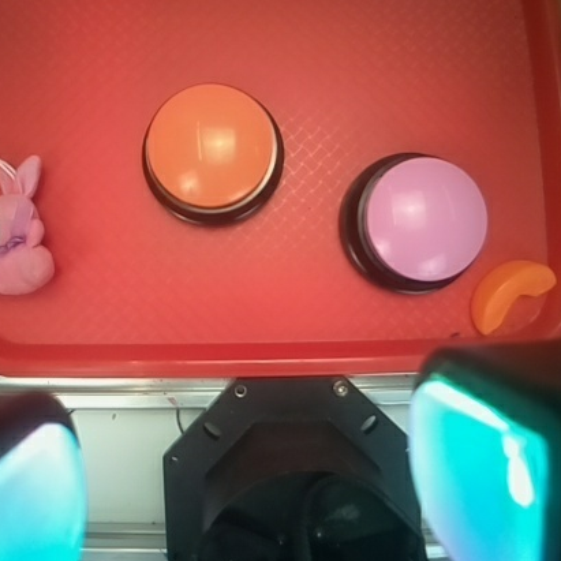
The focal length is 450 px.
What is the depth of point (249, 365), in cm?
26.5
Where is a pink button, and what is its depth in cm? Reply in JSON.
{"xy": [423, 220], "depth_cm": 25.1}
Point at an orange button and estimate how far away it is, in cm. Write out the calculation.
Position in the image: (213, 153)
Opposite edges: (212, 83), (212, 223)
Span in the image = 223 - 83 = 140 px
Physical span: about 8.0 cm
Distance from the camera = focal length * physical span / span in the image = 450 * 8.0 / 140 = 25.7 cm
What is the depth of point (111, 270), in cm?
28.0
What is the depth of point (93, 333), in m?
0.28
